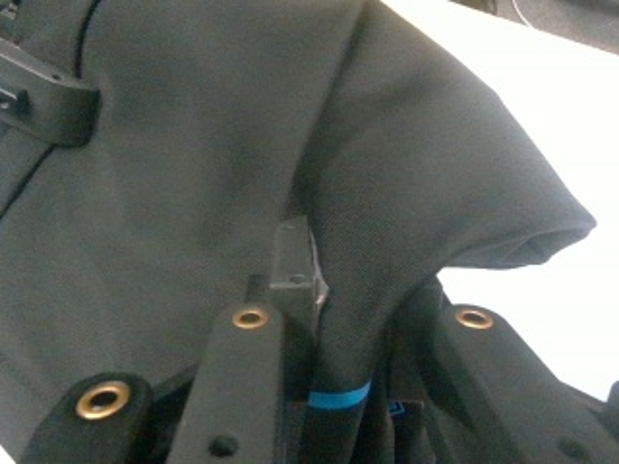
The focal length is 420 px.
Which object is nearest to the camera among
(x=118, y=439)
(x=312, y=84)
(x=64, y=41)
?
(x=118, y=439)

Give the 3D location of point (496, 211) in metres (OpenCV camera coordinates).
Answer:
(0.035, -0.004, 0.079)

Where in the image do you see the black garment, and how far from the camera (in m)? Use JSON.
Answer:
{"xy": [196, 165], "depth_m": 0.113}

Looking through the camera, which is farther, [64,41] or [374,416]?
[64,41]

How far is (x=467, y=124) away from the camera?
88 millimetres

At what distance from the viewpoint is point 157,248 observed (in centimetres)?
11.2

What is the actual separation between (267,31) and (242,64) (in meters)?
0.01

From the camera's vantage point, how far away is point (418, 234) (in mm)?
81

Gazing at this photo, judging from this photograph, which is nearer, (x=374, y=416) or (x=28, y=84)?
(x=374, y=416)

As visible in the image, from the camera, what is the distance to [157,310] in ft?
0.35

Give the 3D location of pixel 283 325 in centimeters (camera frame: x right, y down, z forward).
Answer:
(-0.4, 1.5, 6.7)

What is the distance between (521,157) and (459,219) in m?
0.02

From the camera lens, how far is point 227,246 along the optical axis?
0.10 metres

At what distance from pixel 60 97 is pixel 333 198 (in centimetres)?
8.7

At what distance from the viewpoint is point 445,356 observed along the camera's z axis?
6.5 centimetres

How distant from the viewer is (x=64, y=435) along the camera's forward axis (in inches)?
1.96

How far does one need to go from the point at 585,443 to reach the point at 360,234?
50 millimetres

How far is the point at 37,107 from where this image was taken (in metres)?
0.12
